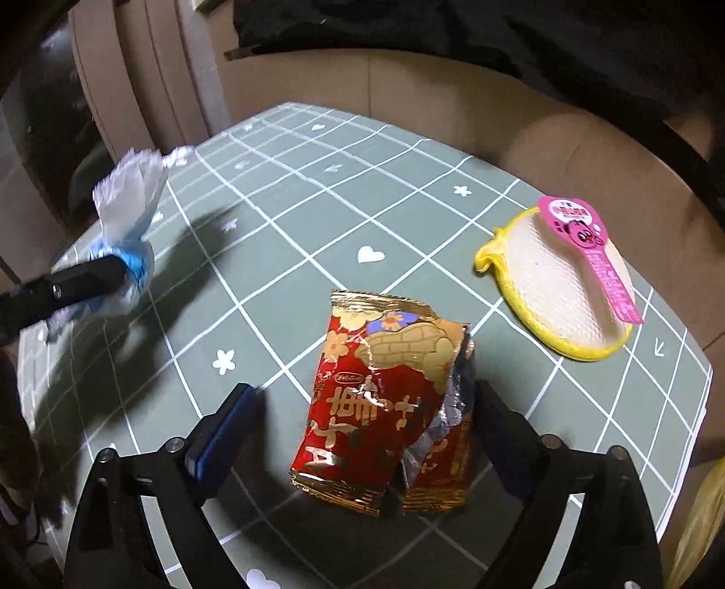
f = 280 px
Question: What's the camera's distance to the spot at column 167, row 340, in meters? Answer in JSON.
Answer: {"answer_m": 0.133}

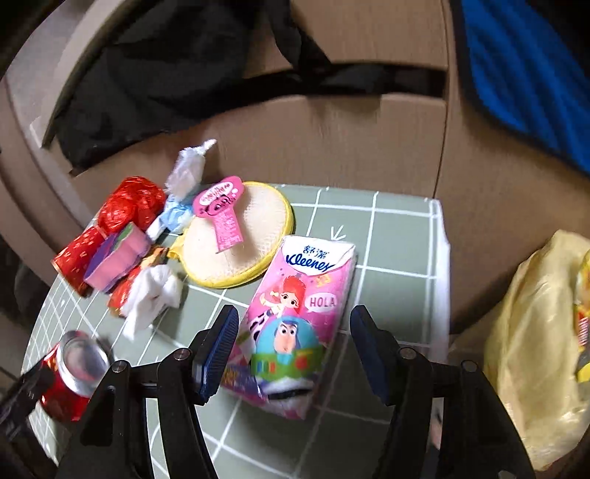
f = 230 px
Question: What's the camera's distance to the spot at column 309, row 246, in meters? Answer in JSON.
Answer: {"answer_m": 0.147}

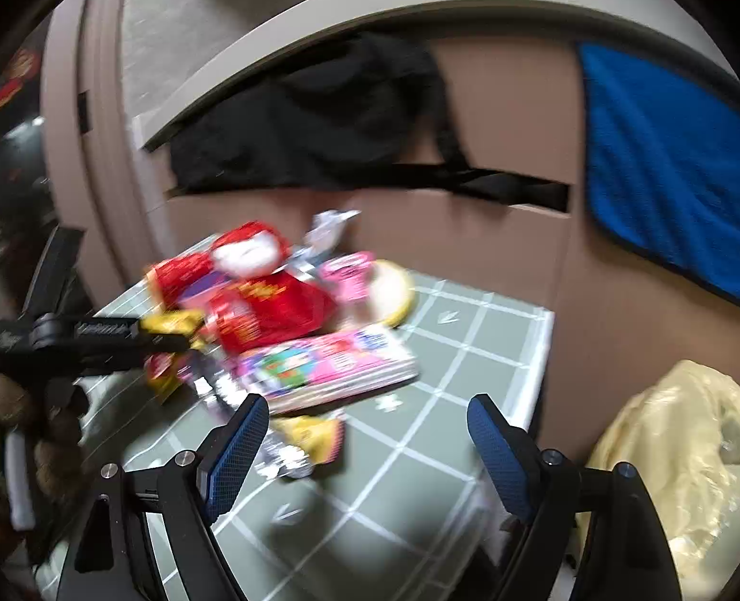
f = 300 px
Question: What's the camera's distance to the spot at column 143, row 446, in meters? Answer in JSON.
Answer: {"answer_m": 0.162}

